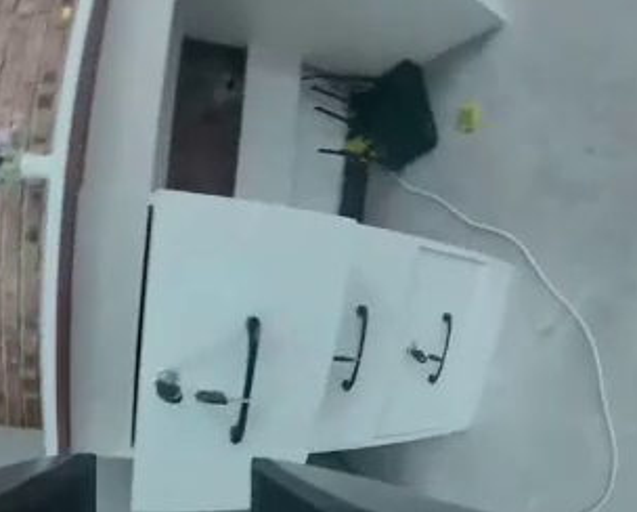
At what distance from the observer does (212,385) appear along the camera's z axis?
23.8cm

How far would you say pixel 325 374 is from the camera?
0.29 m

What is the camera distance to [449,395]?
0.58m

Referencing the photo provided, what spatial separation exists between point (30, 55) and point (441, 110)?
1089mm

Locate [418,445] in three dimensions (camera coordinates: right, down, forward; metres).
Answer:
(0.271, 0.437, 0.738)

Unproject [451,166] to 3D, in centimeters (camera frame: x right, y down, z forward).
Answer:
(31.8, -20.7, 79.7)

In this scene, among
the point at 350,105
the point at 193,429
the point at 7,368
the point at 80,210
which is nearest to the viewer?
the point at 193,429

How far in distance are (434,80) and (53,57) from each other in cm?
101.1

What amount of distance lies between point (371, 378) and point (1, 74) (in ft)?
3.75

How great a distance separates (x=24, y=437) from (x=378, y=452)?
3.243 ft

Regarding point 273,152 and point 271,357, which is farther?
point 273,152

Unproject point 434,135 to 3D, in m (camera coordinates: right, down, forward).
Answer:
(0.295, -0.291, 0.826)

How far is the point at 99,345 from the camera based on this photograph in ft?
0.89

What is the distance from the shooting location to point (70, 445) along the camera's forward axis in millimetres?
244

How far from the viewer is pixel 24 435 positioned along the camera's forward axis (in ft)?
1.64

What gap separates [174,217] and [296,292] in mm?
118

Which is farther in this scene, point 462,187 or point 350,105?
point 350,105

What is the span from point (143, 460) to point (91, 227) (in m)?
0.24

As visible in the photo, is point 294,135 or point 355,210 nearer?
point 294,135

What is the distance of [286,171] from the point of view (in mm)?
832

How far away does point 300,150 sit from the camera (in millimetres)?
896

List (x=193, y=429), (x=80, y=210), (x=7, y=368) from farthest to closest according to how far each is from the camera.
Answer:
(x=7, y=368) > (x=80, y=210) > (x=193, y=429)

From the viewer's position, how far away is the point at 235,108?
34.59 inches
